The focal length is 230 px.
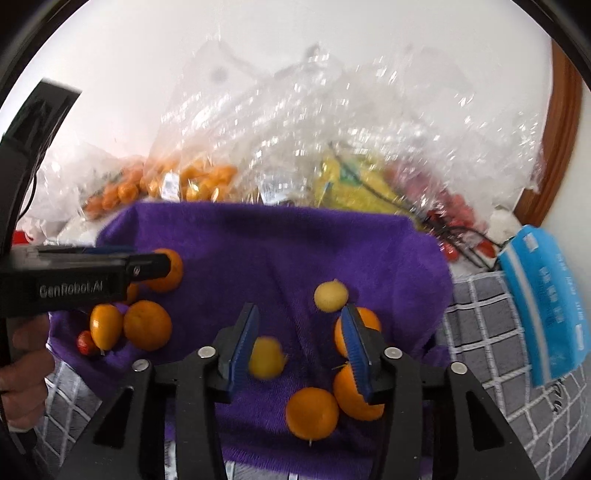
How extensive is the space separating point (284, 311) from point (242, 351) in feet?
0.32

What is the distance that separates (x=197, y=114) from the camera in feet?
0.82

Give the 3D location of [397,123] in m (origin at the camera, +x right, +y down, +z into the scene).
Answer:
(0.091, -0.107, 0.173)

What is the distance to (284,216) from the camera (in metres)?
0.22

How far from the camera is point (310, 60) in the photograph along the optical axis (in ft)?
0.77

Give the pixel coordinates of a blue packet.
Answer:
[544,303]

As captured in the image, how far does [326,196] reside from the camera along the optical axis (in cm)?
23.7

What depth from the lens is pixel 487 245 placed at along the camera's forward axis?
203 mm

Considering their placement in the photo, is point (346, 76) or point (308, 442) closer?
point (308, 442)

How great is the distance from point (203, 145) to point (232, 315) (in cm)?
22.9

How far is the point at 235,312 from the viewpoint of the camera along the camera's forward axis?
174 mm

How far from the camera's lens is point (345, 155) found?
0.23m

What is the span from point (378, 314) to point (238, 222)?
15.7 cm

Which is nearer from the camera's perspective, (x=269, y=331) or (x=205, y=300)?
(x=269, y=331)

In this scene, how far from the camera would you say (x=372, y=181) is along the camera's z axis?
0.23 metres

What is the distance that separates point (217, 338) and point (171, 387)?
0.095 ft

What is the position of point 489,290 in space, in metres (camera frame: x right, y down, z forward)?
(0.191, 0.047, 0.160)

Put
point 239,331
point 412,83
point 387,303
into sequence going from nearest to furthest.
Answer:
point 239,331
point 412,83
point 387,303
